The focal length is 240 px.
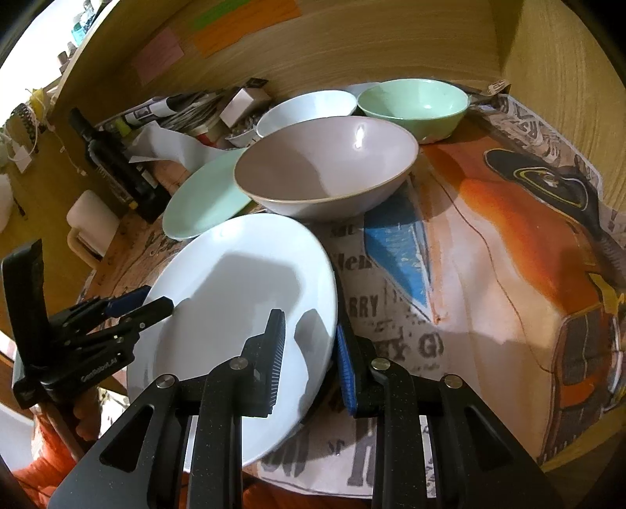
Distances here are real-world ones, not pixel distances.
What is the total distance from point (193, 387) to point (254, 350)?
0.091 ft

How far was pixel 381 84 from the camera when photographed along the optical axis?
0.268m

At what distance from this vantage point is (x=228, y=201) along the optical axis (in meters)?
0.294

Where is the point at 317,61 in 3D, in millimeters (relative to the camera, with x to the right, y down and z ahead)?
(19, -330, 304)

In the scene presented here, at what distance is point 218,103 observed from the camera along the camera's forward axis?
1.136 ft

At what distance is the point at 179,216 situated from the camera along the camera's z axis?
1.032 ft

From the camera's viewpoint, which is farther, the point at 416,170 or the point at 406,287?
the point at 416,170

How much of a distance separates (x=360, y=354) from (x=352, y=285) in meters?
0.078

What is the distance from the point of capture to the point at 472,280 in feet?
0.401

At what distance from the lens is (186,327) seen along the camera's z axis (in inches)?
6.60

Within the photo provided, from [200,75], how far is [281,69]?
170mm

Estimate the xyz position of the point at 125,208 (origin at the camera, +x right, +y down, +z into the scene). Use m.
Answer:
(-0.397, -0.110, 0.412)

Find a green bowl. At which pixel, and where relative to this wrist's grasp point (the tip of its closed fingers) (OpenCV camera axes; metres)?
(414, 104), offset (0.153, -0.257, 0.139)

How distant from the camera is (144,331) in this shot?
16.9 cm

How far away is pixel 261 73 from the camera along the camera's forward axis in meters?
0.335

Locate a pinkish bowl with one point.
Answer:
(324, 168)

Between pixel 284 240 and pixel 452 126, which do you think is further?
pixel 452 126

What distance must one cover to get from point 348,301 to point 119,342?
16.2 cm

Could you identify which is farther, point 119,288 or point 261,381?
point 119,288

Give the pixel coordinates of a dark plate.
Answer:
[338,287]

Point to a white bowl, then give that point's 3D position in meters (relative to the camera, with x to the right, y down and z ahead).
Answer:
[308,107], at (0.004, -0.239, 0.328)
